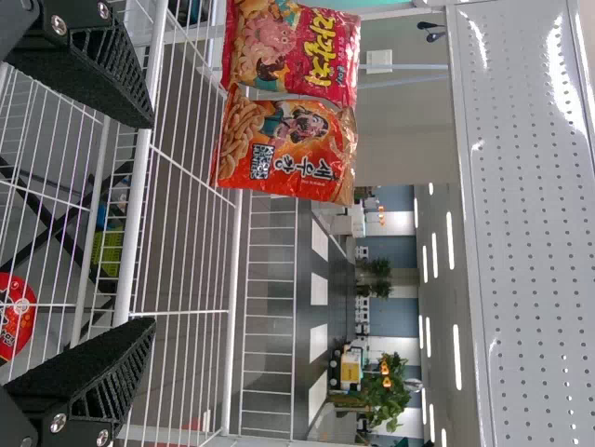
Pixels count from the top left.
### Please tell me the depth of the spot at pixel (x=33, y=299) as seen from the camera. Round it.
About 0.59 m.

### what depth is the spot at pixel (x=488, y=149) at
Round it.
About 0.53 m.

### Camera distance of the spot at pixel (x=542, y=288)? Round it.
About 0.48 m.

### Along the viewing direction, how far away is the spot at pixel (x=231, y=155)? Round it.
About 0.52 m.

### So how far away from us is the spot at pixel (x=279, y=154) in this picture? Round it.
About 0.53 m.

